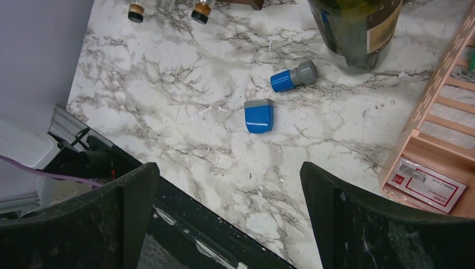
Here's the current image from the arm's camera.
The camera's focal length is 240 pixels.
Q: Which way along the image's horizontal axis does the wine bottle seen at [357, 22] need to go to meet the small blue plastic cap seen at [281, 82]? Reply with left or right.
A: left
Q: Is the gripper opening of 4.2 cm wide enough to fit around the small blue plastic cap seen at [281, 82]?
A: yep
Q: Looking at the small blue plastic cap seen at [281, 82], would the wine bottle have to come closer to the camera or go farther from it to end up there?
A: farther
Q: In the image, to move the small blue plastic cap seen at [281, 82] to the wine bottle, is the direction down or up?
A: up
